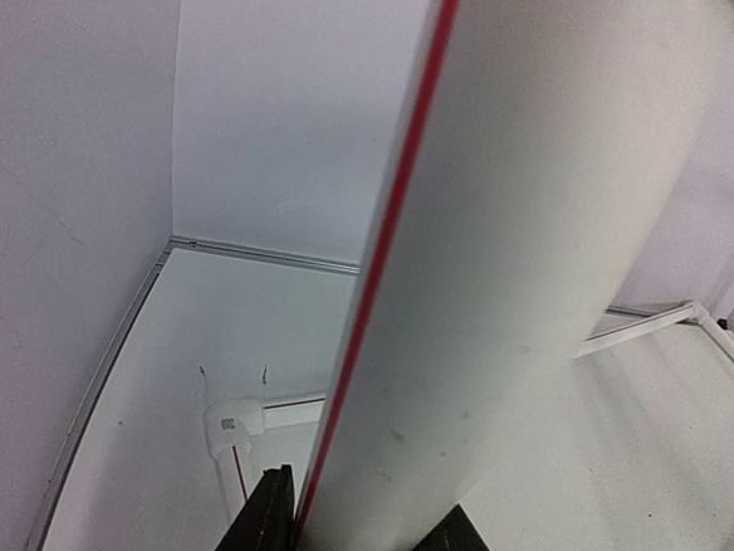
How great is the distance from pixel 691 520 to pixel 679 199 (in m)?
0.493

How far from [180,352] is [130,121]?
23.7 centimetres

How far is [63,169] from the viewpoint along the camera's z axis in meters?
0.257

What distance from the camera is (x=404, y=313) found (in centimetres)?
4.7

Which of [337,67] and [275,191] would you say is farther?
[275,191]

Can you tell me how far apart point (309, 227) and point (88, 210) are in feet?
1.033

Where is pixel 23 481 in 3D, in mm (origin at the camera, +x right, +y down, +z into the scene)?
(-253, 154, 219)

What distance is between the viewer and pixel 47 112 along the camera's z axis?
218 mm

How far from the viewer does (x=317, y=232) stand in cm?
58.6

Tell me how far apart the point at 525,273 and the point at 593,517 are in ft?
1.443

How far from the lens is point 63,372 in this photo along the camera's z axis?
29.1 cm

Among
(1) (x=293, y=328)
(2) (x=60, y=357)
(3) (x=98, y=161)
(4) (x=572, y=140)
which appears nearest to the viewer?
(4) (x=572, y=140)

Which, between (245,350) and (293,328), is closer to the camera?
(245,350)

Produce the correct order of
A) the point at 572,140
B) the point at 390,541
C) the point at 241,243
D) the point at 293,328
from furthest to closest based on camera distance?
the point at 241,243, the point at 293,328, the point at 390,541, the point at 572,140

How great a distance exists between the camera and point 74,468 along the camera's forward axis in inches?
10.71

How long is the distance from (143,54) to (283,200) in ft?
0.870

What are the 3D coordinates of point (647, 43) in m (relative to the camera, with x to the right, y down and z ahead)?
(0.026, -0.021, 0.029)

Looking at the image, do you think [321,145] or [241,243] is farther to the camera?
[241,243]

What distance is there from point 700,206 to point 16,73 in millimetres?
892

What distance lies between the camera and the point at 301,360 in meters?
0.435

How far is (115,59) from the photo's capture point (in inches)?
11.50

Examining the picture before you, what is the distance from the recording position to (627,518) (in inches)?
13.39

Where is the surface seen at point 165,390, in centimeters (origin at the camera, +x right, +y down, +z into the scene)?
(-18.9, 10.9, 36.2)
